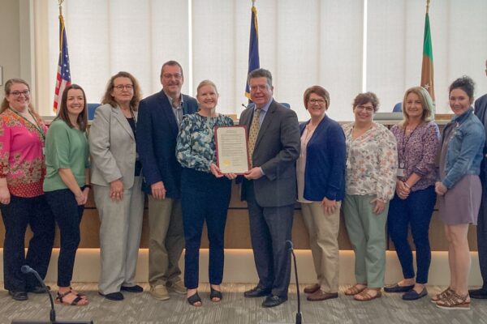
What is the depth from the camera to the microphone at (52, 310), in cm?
183.6
